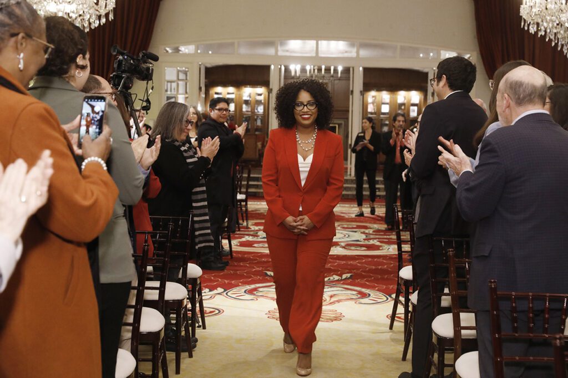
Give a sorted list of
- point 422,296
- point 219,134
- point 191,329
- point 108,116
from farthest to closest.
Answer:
point 219,134
point 191,329
point 422,296
point 108,116

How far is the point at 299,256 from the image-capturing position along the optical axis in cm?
396

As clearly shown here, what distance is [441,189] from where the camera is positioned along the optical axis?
346 cm

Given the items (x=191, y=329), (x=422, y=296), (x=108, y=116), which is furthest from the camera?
(x=191, y=329)

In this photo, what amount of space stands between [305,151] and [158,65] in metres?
10.6

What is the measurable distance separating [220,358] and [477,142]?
2177 millimetres

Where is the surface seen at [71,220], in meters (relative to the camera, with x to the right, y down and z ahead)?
(-0.53, 0.08, 1.53)

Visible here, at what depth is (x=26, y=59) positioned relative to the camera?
1.60 m

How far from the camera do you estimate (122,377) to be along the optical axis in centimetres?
237

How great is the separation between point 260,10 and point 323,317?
9.87 m

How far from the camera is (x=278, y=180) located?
406cm

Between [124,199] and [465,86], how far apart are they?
211 cm

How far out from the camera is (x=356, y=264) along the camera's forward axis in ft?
24.0

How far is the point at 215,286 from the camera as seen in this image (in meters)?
6.04

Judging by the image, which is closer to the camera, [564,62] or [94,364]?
[94,364]

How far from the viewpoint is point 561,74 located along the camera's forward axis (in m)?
12.8

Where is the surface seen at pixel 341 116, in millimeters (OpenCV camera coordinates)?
(1771, -2229, 18891)

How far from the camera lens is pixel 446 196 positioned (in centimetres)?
344

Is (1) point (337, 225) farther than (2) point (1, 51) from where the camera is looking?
Yes

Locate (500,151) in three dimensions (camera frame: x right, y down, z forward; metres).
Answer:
(0.84, -0.14, 2.38)

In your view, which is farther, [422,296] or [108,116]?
[422,296]

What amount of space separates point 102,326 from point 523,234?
1.63m

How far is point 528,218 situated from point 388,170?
24.2ft
